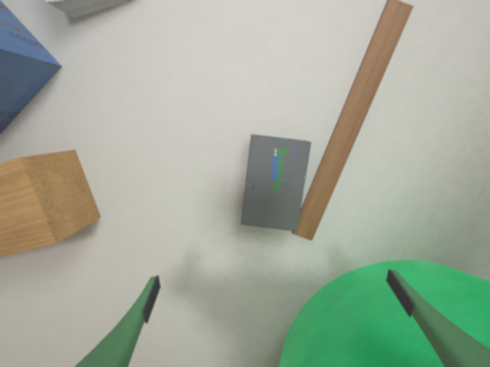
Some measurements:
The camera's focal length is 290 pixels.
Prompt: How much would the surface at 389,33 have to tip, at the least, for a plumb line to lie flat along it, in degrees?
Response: about 90°

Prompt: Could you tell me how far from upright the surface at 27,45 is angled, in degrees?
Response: about 0°

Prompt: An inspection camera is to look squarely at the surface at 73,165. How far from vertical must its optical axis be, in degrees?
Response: about 90°

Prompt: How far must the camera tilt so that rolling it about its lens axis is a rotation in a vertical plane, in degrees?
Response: about 78°

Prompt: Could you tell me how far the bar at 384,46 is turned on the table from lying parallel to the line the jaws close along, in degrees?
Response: about 69°

